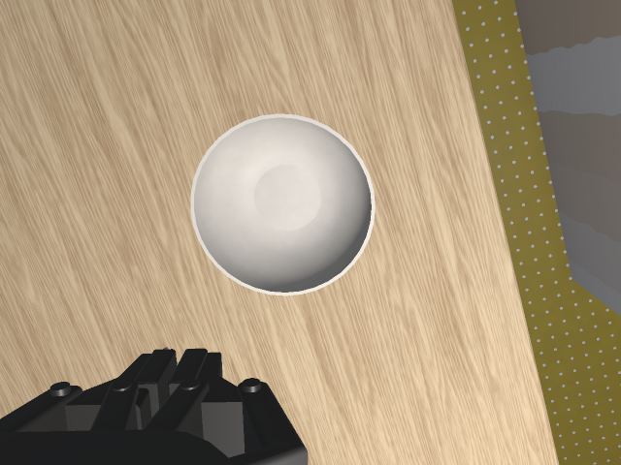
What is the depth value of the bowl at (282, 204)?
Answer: 494 mm
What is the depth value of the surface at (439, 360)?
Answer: 528 mm
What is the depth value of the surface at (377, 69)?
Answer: 466 mm
